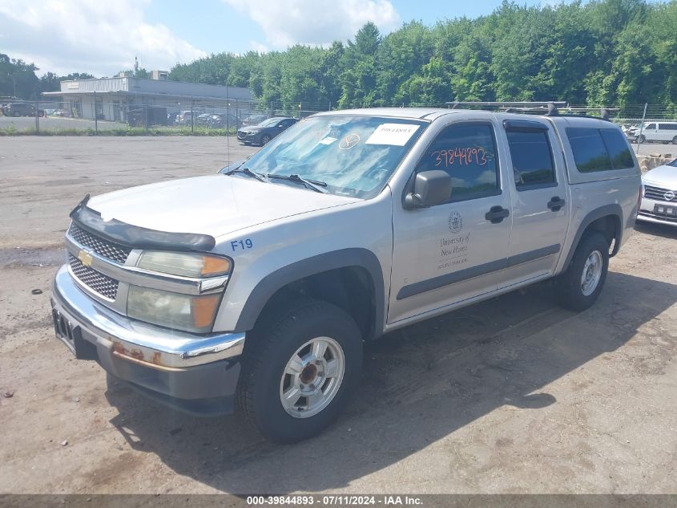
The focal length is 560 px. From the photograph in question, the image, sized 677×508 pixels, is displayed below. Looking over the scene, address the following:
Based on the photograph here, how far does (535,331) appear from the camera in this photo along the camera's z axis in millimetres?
5191

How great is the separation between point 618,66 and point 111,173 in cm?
4351

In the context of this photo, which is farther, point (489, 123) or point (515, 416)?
point (489, 123)

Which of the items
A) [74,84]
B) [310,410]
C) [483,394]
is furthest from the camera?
[74,84]

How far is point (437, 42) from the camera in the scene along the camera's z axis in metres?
55.3

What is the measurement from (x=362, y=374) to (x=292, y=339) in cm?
130

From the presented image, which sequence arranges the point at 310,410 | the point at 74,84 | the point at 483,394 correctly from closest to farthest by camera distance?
the point at 310,410 → the point at 483,394 → the point at 74,84

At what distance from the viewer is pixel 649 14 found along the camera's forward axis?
49.8 metres

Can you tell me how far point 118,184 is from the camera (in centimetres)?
1235

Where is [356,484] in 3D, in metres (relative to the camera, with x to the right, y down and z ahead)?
(0.10, 1.22, 2.96)

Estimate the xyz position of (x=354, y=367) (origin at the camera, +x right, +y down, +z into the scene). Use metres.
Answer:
(0.10, 0.70, 3.48)

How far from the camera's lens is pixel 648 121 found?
3212 centimetres

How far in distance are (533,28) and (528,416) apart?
50.6 m

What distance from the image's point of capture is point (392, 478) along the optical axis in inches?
119

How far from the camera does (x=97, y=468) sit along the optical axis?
3.00 m

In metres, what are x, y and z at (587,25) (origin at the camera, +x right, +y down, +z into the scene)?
(21.35, -19.56, 47.84)

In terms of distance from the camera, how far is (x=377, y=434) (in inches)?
135

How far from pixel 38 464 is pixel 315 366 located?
1.58 metres

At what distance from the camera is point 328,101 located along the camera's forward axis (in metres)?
60.4

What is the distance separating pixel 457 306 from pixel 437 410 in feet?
2.93

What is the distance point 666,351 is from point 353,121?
338 centimetres

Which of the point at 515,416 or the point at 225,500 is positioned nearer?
the point at 225,500

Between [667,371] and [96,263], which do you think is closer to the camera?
[96,263]
